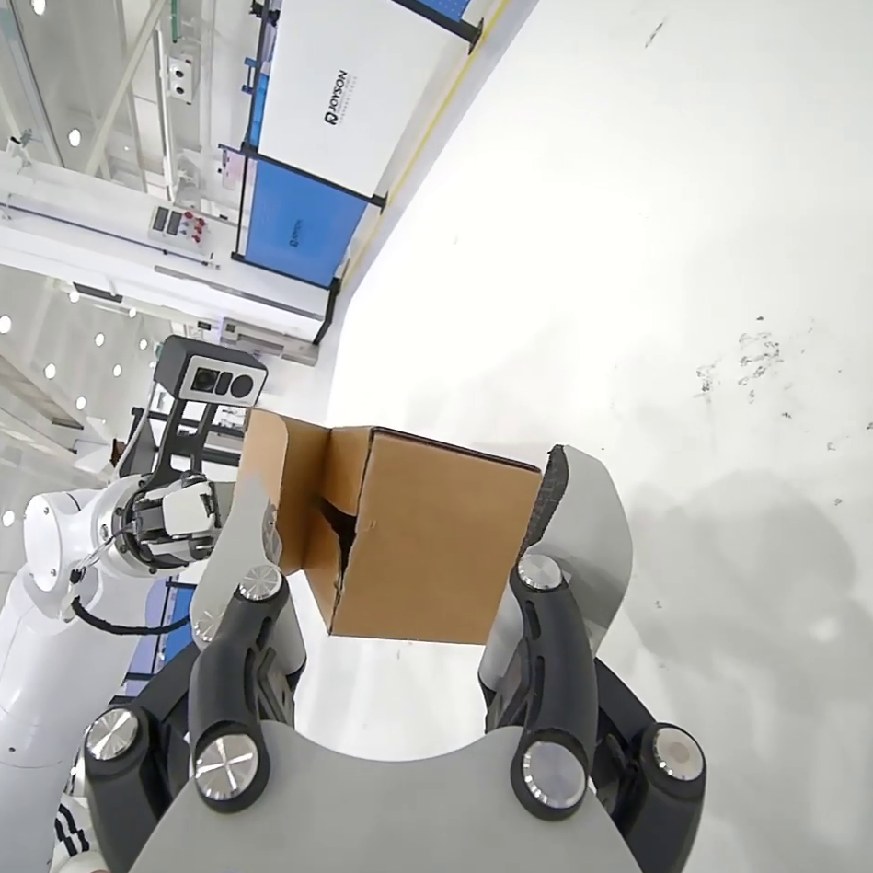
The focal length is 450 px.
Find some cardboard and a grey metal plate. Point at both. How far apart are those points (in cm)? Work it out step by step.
Cardboard: pixel (405, 532), depth ≈ 15.6 cm
Grey metal plate: pixel (408, 863), depth ≈ 5.0 cm
Gap across the image ≈ 2.5 cm
Depth gap = 15.6 − 5.0 = 10.6 cm
Straight-line distance = √(gap across the image² + depth gap²) = √(2.5² + 10.6²) = 10.9 cm
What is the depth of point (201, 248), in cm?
377.4
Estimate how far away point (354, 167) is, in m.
3.045
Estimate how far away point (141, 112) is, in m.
3.797
